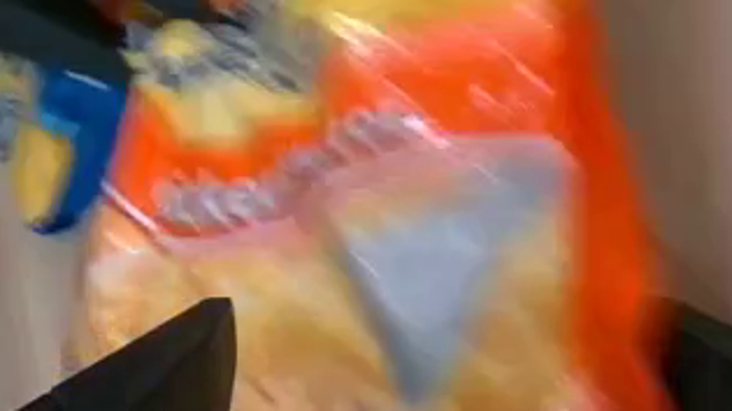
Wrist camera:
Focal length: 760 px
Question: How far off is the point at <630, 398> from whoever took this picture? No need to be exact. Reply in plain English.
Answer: Measured from the camera, the point at <630, 398> is 9 cm away.

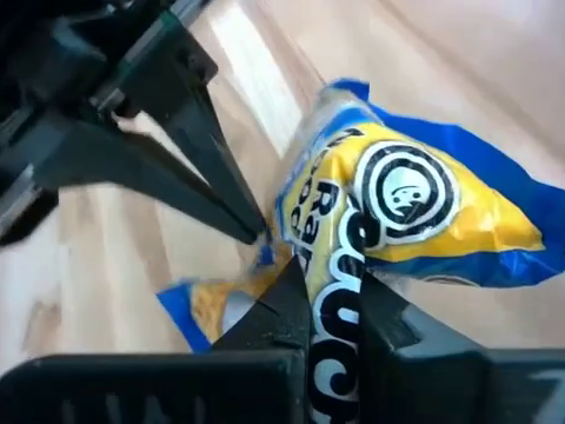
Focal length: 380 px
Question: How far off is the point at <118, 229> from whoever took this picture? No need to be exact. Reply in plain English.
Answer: Measured from the camera, the point at <118, 229> is 25 cm away.

